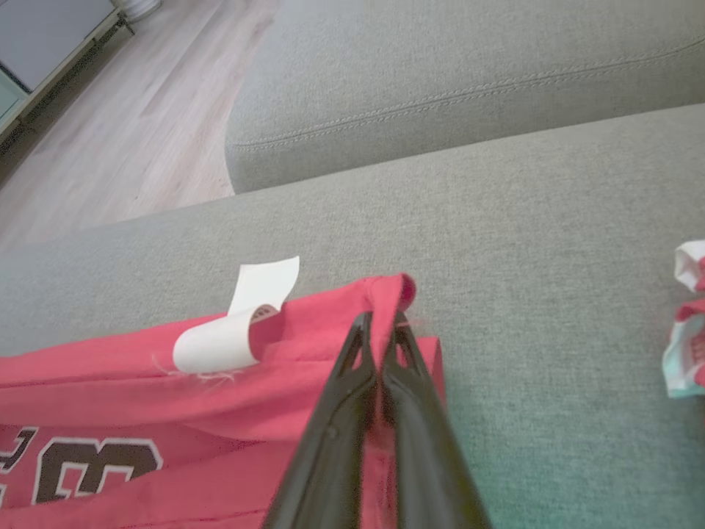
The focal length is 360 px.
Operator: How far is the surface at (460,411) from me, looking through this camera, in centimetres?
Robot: Looking through the camera, the surface at (460,411) is about 14.0 centimetres away.
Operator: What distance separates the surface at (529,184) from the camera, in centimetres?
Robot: The surface at (529,184) is at a depth of 20.9 centimetres.
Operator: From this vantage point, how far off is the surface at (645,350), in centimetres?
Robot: The distance from the camera to the surface at (645,350) is 13.0 centimetres.
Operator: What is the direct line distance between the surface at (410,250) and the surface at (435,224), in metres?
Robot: The surface at (410,250) and the surface at (435,224) sit about 0.024 metres from each other.
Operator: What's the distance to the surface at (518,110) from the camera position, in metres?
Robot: In this image, the depth of the surface at (518,110) is roughly 0.334 metres.
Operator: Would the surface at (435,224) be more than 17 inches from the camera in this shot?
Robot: no
